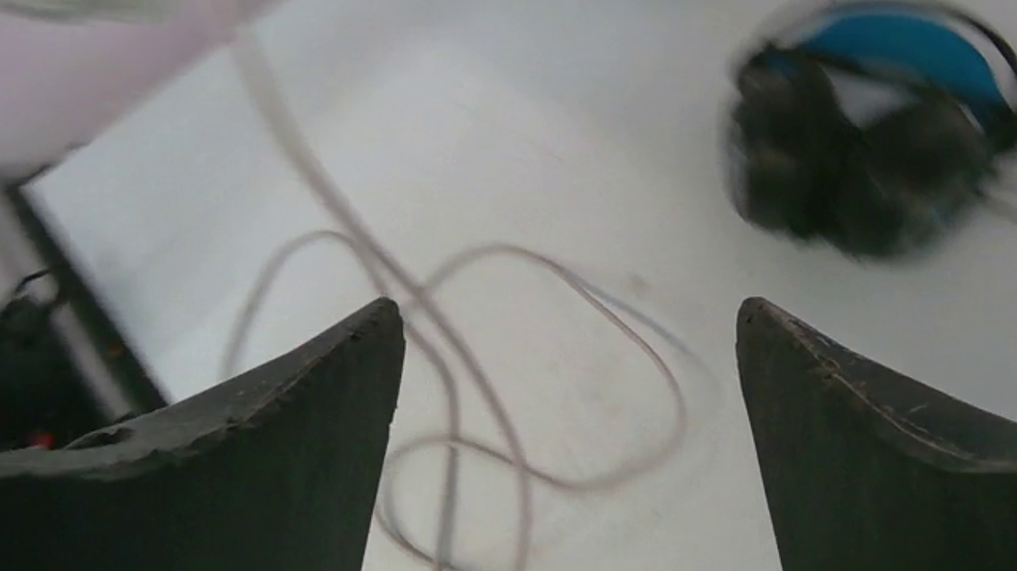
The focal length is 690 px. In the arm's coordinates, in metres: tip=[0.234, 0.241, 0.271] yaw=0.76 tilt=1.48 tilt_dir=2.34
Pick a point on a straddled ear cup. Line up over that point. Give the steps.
Straddled ear cup: at (790, 132)
Spot straight below the gripper: (668, 535)
Error right in the picture ≈ 0.091 m
Error up in the picture ≈ 0.184 m
Picture right, in the arm's axes = (cos(yaw), sin(yaw)) = (cos(0.76), sin(0.76)) = (0.725, 0.689)
Picture up, in the arm's axes = (-sin(yaw), cos(yaw)) = (-0.689, 0.725)
Move = error right × picture right + error up × picture up = 0.091 × (0.725, 0.689) + 0.184 × (-0.689, 0.725) = (-0.061, 0.196) m
New position = tip + move = (0.234, 0.241) + (-0.061, 0.196) = (0.173, 0.437) m
Distance to move = √((-0.061)² + 0.196²) = 0.205 m
Lined up before the move (within 0.02 m)? 0.205 ≥ 0.02, so no
